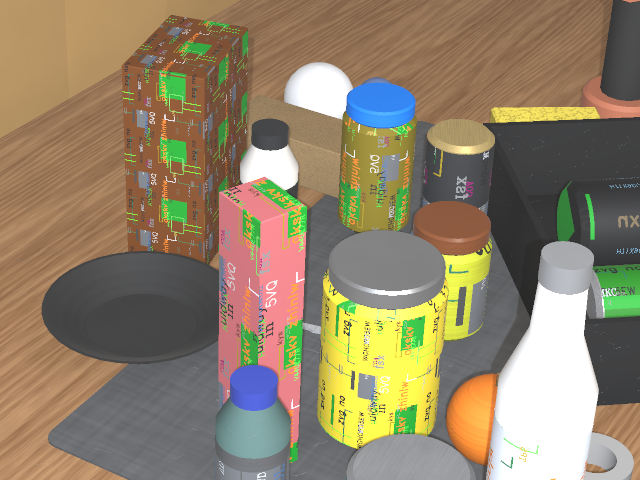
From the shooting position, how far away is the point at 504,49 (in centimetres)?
164.6

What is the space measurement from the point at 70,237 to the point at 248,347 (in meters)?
0.35

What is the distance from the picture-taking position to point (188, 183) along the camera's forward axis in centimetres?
122.5

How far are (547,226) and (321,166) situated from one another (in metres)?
0.20

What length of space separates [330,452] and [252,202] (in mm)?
214

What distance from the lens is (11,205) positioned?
134.2 cm

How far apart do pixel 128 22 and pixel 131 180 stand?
423 millimetres

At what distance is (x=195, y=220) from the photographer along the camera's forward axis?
1.24 m

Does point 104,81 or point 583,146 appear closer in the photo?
point 583,146

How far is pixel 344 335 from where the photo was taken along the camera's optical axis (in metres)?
1.03

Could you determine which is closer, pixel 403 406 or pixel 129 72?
pixel 403 406

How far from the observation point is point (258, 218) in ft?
3.10

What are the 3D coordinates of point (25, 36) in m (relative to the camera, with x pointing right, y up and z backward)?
(-0.283, 0.195, -1.482)

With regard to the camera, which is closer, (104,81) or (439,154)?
(439,154)

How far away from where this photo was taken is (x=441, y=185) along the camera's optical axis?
119.9 centimetres

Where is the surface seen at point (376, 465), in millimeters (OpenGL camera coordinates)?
(37, -148, -1015)

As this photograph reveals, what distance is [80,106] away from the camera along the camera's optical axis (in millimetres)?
1501

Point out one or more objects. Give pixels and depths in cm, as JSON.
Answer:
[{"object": "ball", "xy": [319, 89], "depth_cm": 143.0}, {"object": "jar", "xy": [381, 337], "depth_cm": 101.9}]
